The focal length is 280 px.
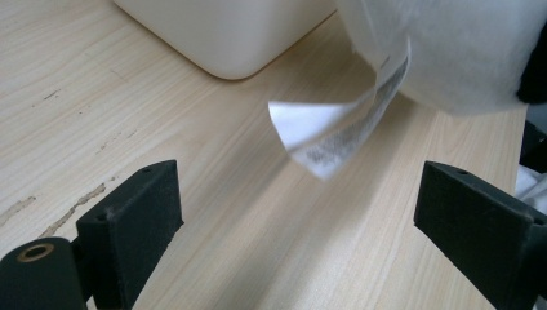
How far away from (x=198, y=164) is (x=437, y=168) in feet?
0.499

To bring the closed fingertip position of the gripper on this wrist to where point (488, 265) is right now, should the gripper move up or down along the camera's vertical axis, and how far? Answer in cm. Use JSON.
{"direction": "down", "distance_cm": 2.1}

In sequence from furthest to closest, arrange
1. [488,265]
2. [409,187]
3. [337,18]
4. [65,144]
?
[337,18] → [409,187] → [65,144] → [488,265]

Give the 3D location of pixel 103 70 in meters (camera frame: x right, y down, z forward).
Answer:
(-0.134, -0.067, 0.219)

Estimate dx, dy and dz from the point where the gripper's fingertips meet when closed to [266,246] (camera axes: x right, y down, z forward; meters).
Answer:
(-0.014, 0.051, 0.068)

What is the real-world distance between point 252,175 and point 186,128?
0.061 meters

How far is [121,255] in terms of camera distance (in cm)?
6.4

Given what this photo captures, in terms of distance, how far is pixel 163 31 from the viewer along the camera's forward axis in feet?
0.757

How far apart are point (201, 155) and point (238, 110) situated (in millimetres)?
50

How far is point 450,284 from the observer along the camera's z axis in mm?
194

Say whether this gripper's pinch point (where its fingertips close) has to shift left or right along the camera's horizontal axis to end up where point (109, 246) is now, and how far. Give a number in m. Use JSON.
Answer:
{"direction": "left", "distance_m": 0.046}

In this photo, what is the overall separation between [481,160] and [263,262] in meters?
0.225

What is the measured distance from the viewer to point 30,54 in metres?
0.212

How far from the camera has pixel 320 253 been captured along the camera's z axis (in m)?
0.186

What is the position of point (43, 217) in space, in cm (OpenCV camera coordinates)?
(-13.5, 3.6, 16.2)

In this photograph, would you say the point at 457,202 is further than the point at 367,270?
No

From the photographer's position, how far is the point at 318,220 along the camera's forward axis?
0.647ft

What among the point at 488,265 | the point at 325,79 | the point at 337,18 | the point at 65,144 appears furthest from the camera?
the point at 337,18

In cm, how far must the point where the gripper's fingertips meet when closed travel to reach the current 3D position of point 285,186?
9.3

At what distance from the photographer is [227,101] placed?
230mm

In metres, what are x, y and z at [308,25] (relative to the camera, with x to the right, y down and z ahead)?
(0.035, -0.127, 0.274)

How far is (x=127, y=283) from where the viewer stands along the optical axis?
6.6 centimetres

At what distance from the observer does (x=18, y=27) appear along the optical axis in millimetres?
222

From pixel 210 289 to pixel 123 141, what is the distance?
4.58 inches

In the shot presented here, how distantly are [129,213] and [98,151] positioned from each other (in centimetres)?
14.7

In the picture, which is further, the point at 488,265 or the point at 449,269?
the point at 449,269
